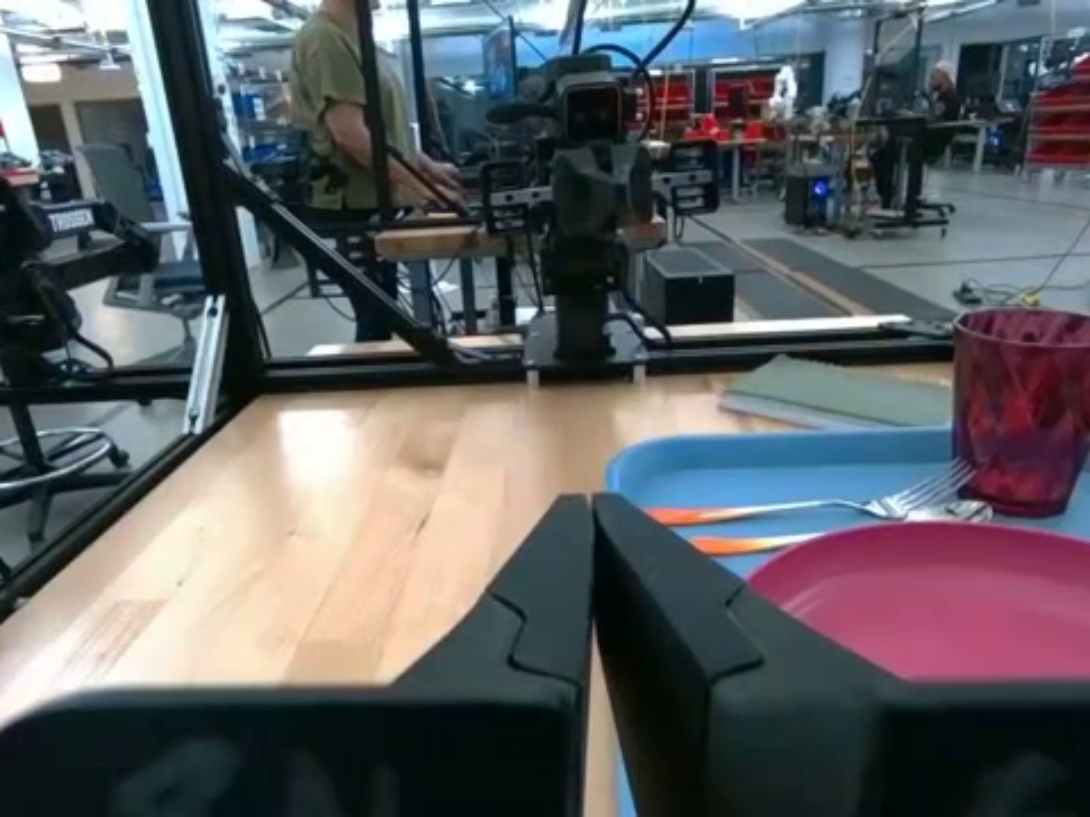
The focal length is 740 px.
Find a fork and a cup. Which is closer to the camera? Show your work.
Fork: pixel (932, 489), depth ≈ 49.3 cm
Cup: pixel (1038, 355), depth ≈ 42.3 cm
Comparison: 42.3 < 49.3
Closer to the camera: cup
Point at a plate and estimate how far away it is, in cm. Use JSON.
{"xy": [963, 602], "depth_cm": 35.7}
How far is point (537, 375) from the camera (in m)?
0.736
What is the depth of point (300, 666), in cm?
36.1
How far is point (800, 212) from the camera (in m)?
5.049
